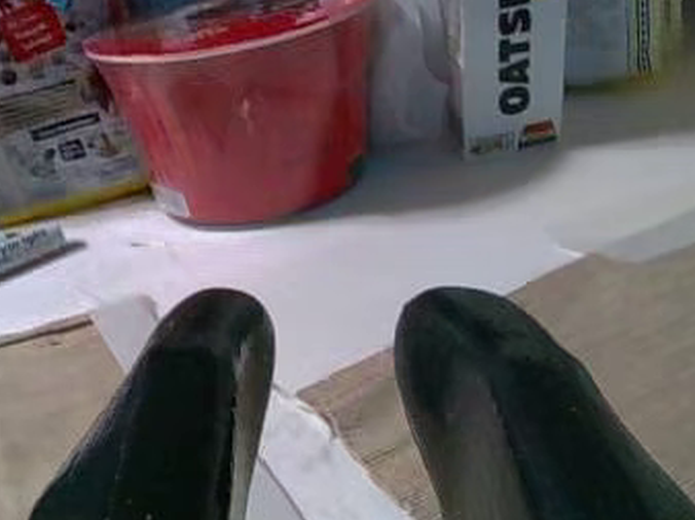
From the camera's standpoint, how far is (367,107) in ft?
1.26

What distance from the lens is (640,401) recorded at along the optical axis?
0.765ft

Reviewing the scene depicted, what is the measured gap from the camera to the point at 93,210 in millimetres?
408

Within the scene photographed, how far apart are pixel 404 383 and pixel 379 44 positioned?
282 millimetres

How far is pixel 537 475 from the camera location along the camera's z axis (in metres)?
0.07

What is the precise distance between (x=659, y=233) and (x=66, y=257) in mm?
244

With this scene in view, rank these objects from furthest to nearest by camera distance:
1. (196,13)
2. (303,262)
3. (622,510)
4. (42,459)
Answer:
(196,13) → (303,262) → (42,459) → (622,510)

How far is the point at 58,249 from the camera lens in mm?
376

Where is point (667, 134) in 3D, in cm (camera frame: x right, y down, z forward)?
(13.9, -5.5, 38.0)

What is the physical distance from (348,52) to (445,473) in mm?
275

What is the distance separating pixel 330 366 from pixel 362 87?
149mm

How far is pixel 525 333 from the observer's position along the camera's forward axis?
8.8cm

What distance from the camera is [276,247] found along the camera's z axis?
34.8 centimetres

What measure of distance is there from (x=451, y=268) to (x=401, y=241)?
3.0 cm

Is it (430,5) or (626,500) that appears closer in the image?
(626,500)

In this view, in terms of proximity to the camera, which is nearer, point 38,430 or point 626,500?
point 626,500

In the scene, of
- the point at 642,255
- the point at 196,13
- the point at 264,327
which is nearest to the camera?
the point at 264,327

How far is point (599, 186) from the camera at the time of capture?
35.0cm

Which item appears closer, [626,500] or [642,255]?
[626,500]

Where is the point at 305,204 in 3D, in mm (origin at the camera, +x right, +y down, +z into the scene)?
(-19, -24, 366)

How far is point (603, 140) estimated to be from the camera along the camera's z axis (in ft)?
1.27

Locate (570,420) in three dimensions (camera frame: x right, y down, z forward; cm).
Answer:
(1.9, 1.3, 7.2)

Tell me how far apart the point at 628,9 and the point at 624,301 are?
0.20 meters
